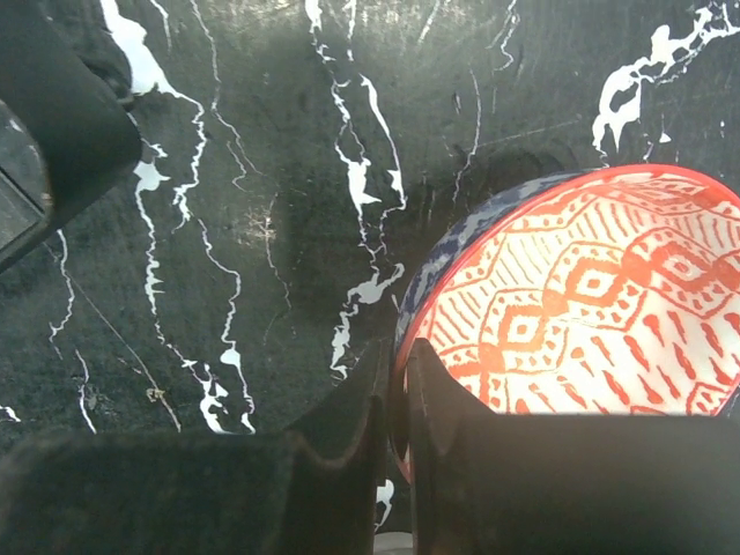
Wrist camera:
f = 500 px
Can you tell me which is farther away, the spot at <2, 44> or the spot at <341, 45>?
the spot at <341, 45>
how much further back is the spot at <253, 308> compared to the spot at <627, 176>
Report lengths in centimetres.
6.1 cm
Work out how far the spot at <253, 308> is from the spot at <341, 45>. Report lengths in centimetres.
9.2 cm
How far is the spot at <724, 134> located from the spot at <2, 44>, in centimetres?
20.8 cm
